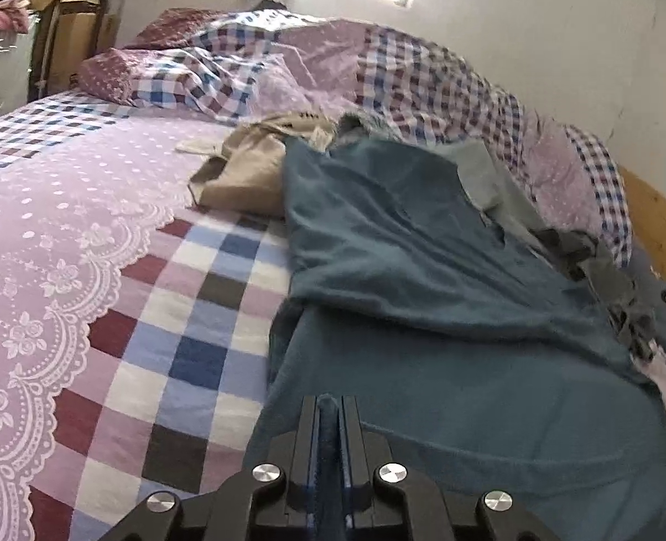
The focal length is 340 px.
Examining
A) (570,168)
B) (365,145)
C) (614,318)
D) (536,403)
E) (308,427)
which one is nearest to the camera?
(308,427)

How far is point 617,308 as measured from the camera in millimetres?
447

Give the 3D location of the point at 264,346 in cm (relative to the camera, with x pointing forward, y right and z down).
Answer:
(16.8, -3.5, 3.8)

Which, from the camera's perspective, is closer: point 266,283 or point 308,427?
point 308,427

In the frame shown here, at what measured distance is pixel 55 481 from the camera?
8.1 centimetres

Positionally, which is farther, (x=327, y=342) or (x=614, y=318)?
(x=614, y=318)

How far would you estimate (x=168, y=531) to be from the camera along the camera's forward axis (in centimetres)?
5.0

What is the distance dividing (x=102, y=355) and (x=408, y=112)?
764 millimetres

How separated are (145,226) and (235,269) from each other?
0.240 ft

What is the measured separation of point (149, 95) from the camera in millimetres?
507

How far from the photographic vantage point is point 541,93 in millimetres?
1161

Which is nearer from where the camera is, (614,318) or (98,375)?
(98,375)

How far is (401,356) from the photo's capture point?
185 mm

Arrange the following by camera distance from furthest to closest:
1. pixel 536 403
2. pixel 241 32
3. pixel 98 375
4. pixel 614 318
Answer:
pixel 241 32
pixel 614 318
pixel 536 403
pixel 98 375

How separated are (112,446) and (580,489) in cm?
27.3

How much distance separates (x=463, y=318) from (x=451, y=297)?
2.5 cm

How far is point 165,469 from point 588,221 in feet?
3.393

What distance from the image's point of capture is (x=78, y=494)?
8.3 cm

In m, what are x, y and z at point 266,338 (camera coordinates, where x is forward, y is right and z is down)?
(0.172, -0.034, 0.035)

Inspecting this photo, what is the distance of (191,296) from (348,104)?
0.637 m

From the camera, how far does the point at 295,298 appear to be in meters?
0.178

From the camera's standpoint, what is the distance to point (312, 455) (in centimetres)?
8.2

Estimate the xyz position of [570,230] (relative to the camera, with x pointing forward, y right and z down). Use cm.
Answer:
(57.5, 48.2, -9.9)
